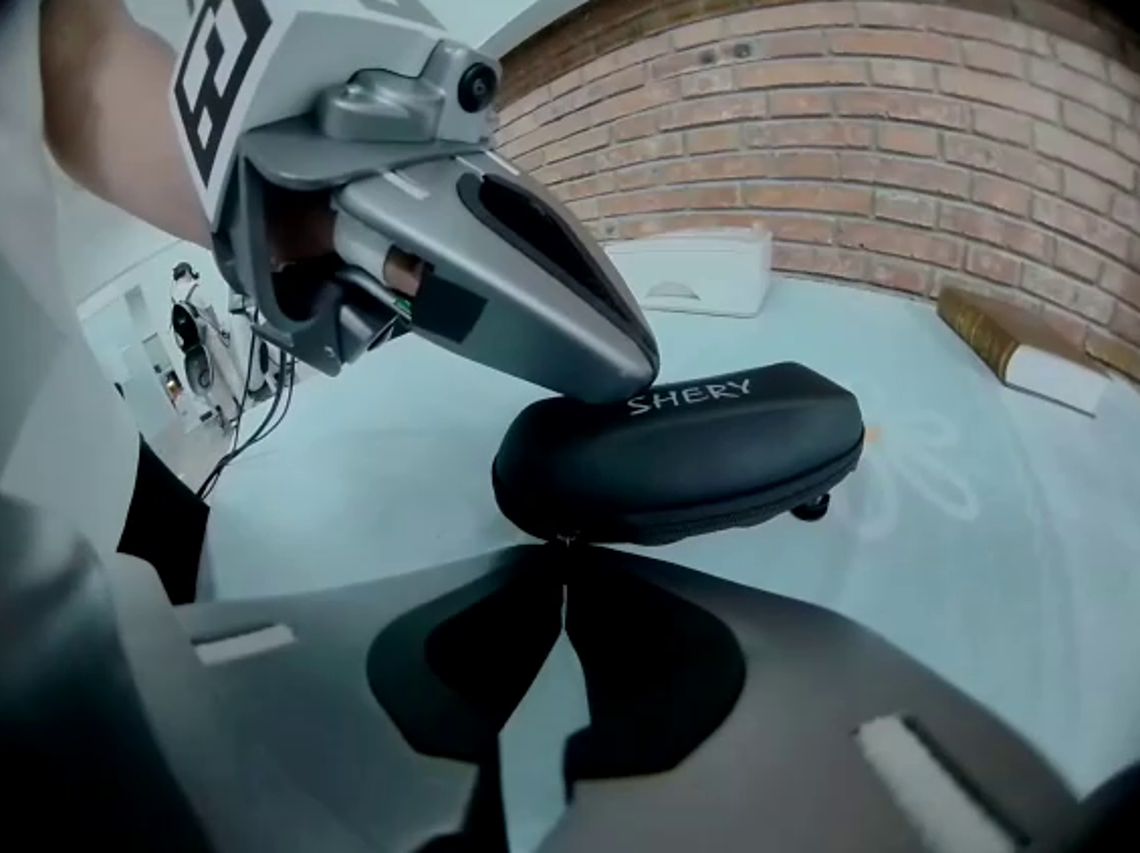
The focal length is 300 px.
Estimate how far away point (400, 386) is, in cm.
30.7
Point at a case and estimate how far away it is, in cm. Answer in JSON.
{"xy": [701, 446], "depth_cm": 9.4}
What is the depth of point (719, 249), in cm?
29.9
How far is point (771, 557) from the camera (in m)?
0.105
